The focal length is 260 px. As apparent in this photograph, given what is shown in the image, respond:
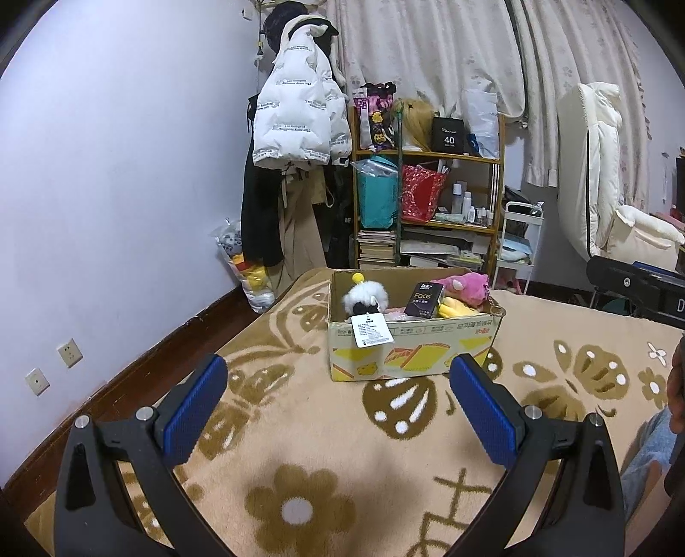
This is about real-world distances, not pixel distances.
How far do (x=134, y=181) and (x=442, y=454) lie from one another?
47.14 inches

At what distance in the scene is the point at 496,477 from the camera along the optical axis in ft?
0.657

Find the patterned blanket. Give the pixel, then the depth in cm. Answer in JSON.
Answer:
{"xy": [326, 450], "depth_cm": 26.7}

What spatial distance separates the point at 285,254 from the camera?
4.089 feet

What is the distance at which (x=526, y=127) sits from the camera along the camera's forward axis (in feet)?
3.053

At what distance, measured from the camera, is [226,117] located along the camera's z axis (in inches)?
41.83

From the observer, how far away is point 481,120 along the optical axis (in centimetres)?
87.6

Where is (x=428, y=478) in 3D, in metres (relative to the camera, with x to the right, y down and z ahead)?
(0.102, 0.224, 0.223)

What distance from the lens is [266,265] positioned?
3.924ft

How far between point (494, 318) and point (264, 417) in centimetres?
33.4

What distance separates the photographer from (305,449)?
0.876 feet

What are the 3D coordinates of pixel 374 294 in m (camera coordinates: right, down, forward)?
(0.048, 0.019, 0.354)

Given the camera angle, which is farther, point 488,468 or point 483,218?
point 483,218

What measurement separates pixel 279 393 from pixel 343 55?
151.4 centimetres

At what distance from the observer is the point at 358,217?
48.32 inches

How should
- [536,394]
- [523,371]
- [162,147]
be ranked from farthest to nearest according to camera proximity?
[162,147], [523,371], [536,394]

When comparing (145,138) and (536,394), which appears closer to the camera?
(536,394)

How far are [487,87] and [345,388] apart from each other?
135.9cm
